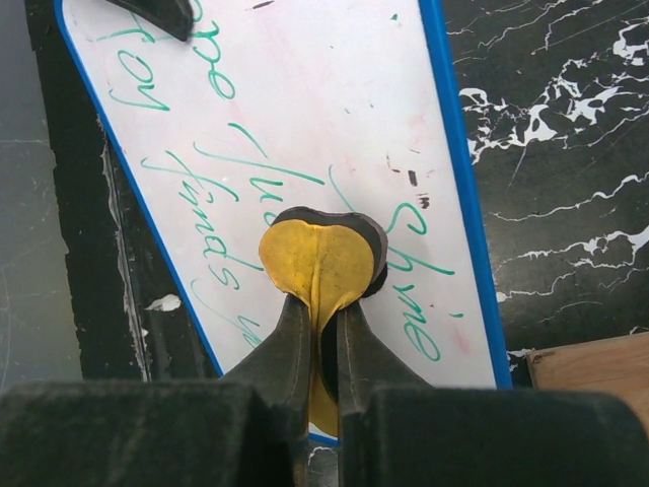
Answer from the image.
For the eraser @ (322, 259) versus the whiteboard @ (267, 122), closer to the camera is the eraser.
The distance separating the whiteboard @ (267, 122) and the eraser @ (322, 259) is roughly 9.9 centimetres.
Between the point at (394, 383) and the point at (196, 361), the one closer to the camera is the point at (394, 383).
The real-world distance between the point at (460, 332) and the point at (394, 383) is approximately 12.3 centimetres.
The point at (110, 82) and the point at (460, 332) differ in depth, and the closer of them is the point at (460, 332).
